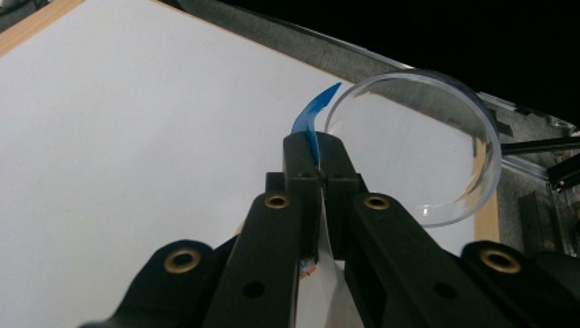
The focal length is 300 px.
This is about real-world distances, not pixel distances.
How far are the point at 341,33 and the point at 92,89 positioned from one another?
120.3cm

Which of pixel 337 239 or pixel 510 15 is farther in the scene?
pixel 510 15

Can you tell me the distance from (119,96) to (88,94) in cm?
2.8

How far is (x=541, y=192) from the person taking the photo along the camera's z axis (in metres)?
1.308

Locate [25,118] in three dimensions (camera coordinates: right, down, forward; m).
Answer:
(-0.236, -0.041, 0.263)

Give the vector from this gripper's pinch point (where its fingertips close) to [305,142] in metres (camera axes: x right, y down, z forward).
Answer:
(-0.004, -0.010, 0.004)

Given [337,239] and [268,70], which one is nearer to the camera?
[337,239]

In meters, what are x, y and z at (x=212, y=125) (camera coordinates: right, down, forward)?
(-0.078, -0.039, 0.302)

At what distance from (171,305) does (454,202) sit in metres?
0.137

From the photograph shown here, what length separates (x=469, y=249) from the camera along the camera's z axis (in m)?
0.065

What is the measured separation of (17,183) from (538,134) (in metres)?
1.986

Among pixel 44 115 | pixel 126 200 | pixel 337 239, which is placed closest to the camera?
pixel 337 239

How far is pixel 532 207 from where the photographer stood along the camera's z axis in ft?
4.119

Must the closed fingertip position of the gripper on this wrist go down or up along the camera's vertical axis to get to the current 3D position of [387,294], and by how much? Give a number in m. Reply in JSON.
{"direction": "down", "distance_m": 0.024}

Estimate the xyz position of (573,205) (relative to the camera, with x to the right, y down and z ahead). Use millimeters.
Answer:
(1257, 186, 1305)

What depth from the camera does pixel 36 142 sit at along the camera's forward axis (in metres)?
0.254

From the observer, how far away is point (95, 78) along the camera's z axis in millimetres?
300

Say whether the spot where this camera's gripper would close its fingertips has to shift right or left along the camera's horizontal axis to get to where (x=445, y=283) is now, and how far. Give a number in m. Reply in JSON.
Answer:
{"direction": "right", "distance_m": 0.018}

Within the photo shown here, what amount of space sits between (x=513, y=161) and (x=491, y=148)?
1579 mm

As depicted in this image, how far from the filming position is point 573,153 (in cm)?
144.7

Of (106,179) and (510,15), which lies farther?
(510,15)

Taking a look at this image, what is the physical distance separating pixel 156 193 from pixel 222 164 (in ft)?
0.205

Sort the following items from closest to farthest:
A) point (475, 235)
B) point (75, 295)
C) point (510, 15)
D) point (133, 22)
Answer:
point (75, 295), point (475, 235), point (133, 22), point (510, 15)

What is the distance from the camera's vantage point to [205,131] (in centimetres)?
29.6

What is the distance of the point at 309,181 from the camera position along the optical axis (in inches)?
3.41

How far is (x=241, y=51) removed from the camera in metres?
0.367

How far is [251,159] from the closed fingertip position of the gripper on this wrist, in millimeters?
187
